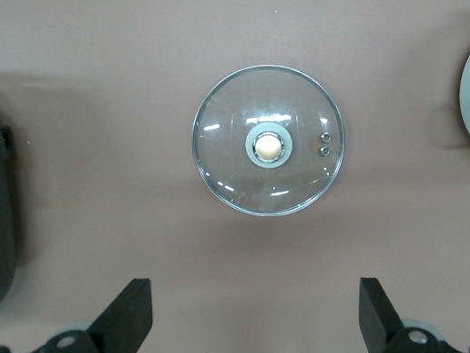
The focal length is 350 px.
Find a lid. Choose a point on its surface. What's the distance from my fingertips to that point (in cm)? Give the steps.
Where the fingertips would meet: pixel (256, 286), depth ≈ 16.4 cm
Lid: pixel (269, 134), depth ≈ 52.7 cm
Forward = object depth - fingertip depth = 52.7 - 16.4 = 36.3 cm
Right of the fingertips ≈ -0.4 cm
Down from the fingertips ≈ -8.9 cm
Distance = √(forward² + right² + down²) = √(36.3² + (-0.4)² + (-8.9)²) = 37.4 cm
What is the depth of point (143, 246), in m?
0.587
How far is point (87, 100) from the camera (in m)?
0.549
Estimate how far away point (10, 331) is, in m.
0.609
